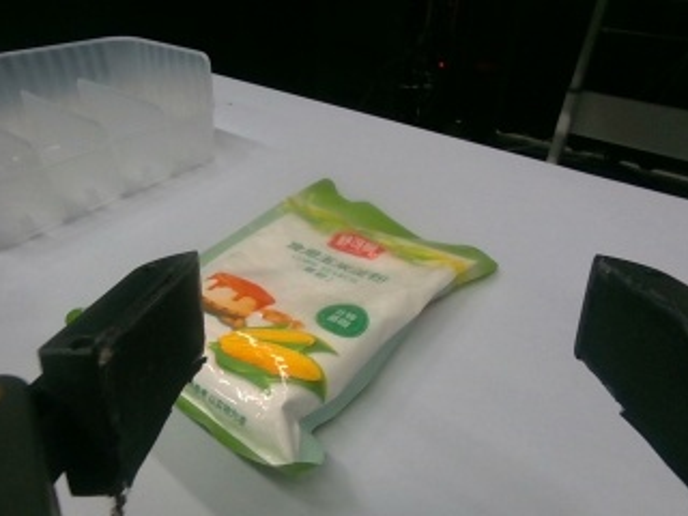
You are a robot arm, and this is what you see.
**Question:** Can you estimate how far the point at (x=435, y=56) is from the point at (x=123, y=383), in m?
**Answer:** 2.205 m

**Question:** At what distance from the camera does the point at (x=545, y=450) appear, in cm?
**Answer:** 21.5 cm

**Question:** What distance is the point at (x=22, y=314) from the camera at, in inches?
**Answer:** 10.7 in

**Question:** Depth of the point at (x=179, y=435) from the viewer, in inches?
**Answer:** 8.5 in

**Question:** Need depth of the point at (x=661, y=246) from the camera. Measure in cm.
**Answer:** 35.7 cm

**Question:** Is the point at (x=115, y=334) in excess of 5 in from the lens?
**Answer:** No

